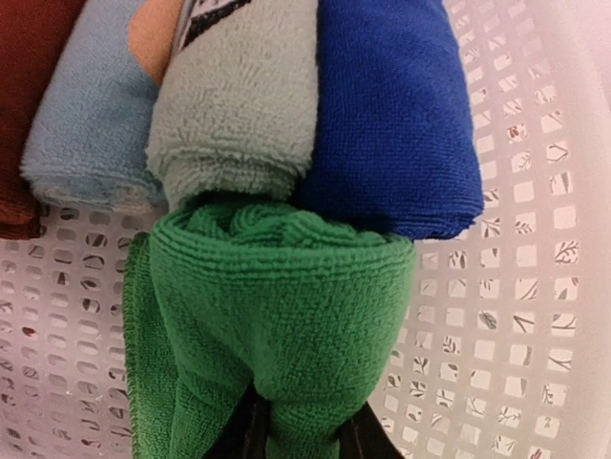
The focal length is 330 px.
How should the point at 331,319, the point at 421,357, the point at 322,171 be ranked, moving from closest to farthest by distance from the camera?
the point at 331,319 < the point at 322,171 < the point at 421,357

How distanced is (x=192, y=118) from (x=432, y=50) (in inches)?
3.24

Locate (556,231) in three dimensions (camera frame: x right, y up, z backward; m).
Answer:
(0.078, -0.002, -0.079)

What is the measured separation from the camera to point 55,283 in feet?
0.382

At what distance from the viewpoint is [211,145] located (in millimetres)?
78

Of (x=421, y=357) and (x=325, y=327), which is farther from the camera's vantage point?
(x=421, y=357)

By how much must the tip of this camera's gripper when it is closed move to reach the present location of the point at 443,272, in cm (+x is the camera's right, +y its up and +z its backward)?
(5.4, 3.4, -2.4)

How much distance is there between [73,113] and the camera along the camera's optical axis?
79mm

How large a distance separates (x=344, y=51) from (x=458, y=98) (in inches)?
1.65

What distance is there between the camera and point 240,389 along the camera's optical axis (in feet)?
0.262

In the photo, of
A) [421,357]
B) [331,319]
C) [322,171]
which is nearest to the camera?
[331,319]

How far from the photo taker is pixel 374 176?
0.088m

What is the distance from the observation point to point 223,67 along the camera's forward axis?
0.081 meters

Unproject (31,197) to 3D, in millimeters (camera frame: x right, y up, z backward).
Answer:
(-100, 10, -91)

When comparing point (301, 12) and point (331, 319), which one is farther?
point (301, 12)

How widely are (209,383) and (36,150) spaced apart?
89 millimetres

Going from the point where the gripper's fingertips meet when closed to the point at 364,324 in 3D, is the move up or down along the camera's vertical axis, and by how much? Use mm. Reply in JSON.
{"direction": "up", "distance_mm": 31}

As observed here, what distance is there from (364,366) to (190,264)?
45 millimetres

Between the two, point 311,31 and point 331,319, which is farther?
point 311,31

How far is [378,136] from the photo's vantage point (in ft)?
0.288

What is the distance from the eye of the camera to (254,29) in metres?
0.082

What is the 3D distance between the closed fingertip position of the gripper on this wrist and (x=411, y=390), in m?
0.053

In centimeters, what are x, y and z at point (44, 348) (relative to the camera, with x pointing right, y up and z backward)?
(-11.9, -5.7, -11.0)

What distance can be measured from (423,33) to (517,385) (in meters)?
0.122

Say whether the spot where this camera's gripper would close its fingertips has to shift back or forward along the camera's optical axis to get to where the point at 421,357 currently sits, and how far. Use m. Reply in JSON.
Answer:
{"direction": "forward", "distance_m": 0.024}

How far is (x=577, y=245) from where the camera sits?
0.073 m
